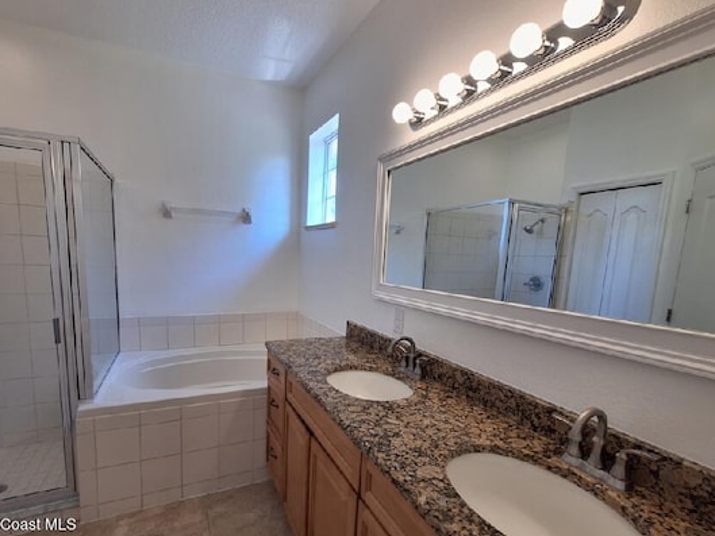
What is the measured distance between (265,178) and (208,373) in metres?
1.62

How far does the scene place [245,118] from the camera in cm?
257

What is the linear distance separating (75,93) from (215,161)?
3.13 feet

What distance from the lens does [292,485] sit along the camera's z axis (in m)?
1.47

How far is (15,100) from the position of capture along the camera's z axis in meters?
1.86

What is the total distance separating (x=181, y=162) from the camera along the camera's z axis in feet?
7.84

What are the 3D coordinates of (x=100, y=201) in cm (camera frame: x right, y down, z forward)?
(-162, -42, 192)

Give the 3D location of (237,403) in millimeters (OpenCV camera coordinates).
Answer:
(-701, 771, 1856)

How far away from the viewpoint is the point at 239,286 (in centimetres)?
271

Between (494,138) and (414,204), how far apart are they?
48 centimetres

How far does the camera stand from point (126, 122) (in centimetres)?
218

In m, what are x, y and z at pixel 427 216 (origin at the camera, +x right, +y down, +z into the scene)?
(0.31, -0.24, 1.57)

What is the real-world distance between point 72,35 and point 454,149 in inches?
100

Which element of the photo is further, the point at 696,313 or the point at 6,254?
the point at 6,254

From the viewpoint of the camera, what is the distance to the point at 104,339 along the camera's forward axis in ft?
6.39

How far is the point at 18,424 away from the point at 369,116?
2947 mm

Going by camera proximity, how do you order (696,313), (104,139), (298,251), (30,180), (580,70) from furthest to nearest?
(298,251) > (104,139) > (30,180) > (580,70) > (696,313)

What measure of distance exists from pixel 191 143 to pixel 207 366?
1720 millimetres

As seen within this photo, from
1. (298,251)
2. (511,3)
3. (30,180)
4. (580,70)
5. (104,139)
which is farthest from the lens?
(298,251)

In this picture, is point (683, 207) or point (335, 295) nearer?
point (683, 207)

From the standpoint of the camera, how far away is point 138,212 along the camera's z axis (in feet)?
7.52

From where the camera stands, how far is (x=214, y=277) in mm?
2601
